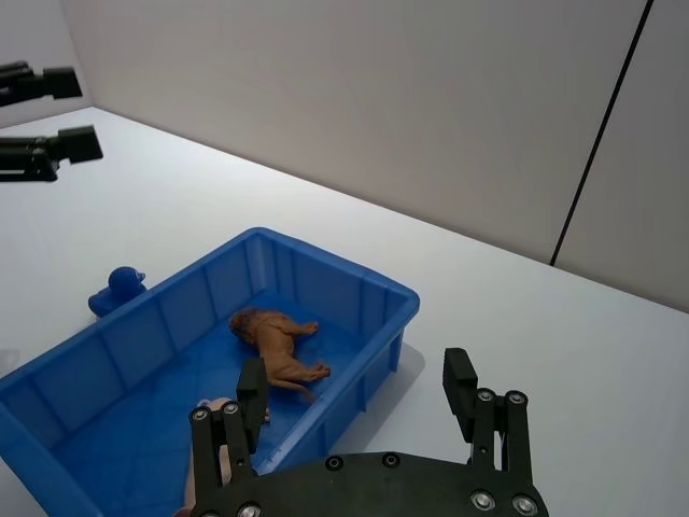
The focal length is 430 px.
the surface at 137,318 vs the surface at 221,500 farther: The surface at 137,318
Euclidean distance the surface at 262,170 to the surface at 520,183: 38 centimeters
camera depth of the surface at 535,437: 31 centimeters
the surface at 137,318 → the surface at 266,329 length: 10 centimeters
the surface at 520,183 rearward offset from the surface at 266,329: 11 centimeters
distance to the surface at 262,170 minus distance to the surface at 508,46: 25 centimeters
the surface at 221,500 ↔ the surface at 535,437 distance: 28 centimeters
